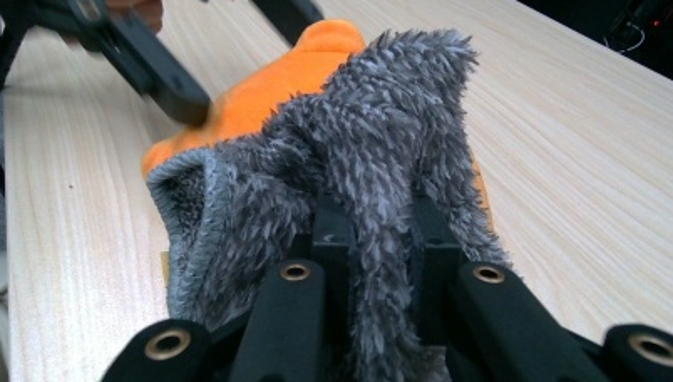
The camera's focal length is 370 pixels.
Distance (the spot at <437, 330>, the grey fuzzy cloth located at <374, 146>) - 0.04 meters.
distance between the spot at <452, 223> and the spot at <323, 36> - 0.10 meters.
the spot at <482, 46> distance from the spot at <22, 86> - 0.43 meters.
distance from the spot at <184, 302> to the spot at <546, 215> - 0.23 meters.
nearer the camera, the spot at <22, 86> or the grey fuzzy cloth located at <374, 146> - The grey fuzzy cloth located at <374, 146>.
sensor-to-spot at <437, 330> distance - 0.08 meters.
distance camera to the spot at <546, 215> - 0.24 meters.
far object the spot at <323, 36> vs the spot at <452, 223> - The spot at <323, 36>.
